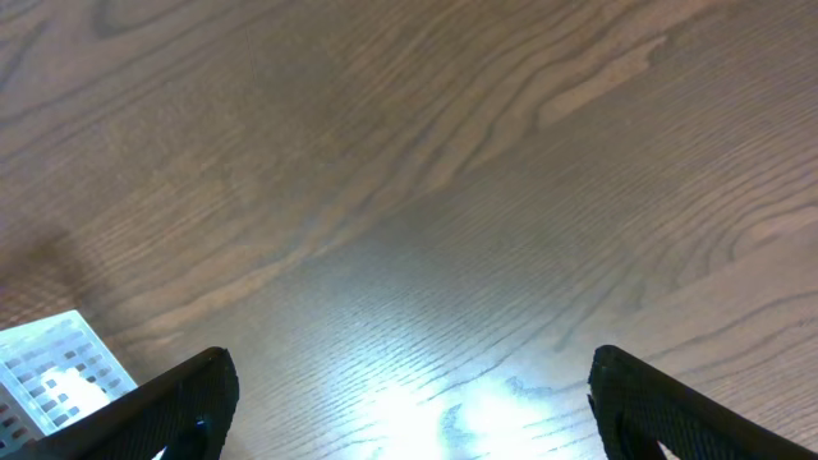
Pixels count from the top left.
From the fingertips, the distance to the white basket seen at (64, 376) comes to 14.5 inches.
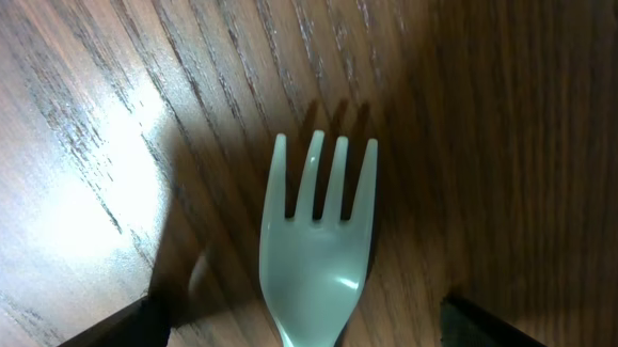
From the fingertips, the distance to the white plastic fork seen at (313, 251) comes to 1.0 inches.
